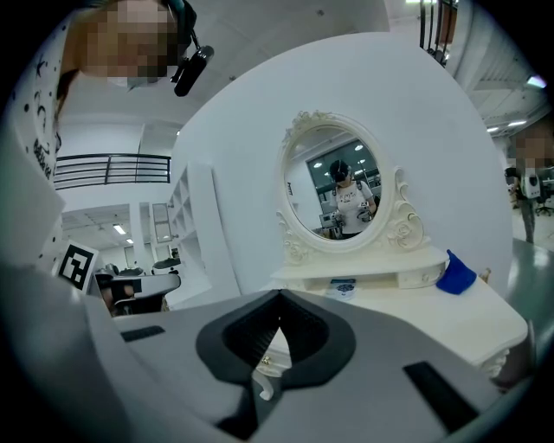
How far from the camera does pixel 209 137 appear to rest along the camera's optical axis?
4.061 ft

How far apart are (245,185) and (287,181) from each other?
36.5cm

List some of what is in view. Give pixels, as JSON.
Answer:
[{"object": "oval mirror", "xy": [338, 191]}]

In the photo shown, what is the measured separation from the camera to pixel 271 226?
31.72 inches

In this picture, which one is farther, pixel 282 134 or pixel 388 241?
pixel 282 134

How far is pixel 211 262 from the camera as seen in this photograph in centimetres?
101.9

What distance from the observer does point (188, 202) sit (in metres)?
1.128

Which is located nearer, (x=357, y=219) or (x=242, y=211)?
(x=357, y=219)

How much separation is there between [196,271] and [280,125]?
1771 mm

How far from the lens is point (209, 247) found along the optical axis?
1037 mm

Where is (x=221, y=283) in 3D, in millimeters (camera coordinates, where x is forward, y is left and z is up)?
(1036, 507, -519)

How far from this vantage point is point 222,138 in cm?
106.0

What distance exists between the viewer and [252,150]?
0.840 metres

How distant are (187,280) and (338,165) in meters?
1.814

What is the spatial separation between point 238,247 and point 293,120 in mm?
962

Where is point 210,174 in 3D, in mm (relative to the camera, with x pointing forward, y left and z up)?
(1185, 686, 501)

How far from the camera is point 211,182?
117.7 centimetres

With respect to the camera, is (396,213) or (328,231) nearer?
(396,213)
